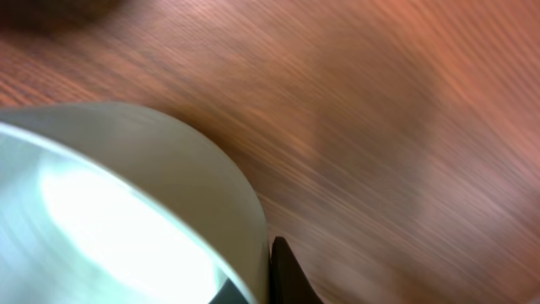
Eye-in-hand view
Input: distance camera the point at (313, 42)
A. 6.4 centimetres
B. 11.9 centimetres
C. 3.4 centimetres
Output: B
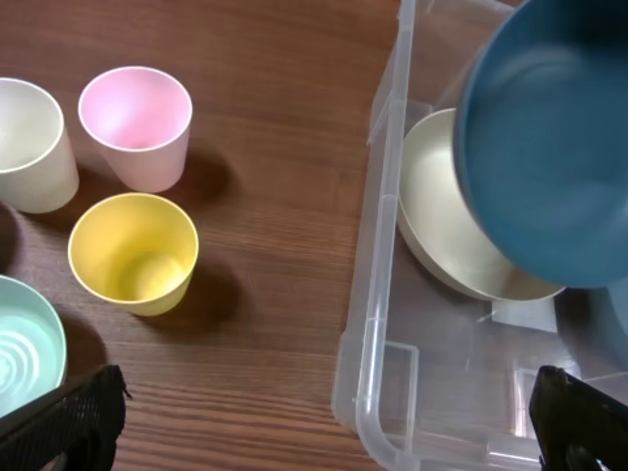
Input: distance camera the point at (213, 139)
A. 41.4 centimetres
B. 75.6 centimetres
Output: A
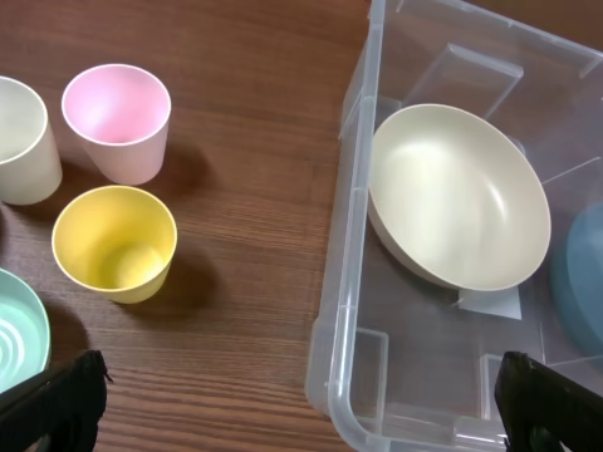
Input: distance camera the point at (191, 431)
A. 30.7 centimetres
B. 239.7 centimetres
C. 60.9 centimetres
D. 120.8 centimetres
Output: A
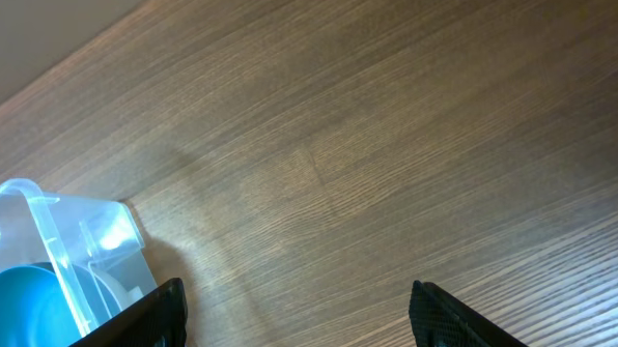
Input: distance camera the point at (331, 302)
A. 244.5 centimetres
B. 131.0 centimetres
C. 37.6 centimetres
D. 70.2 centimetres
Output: C
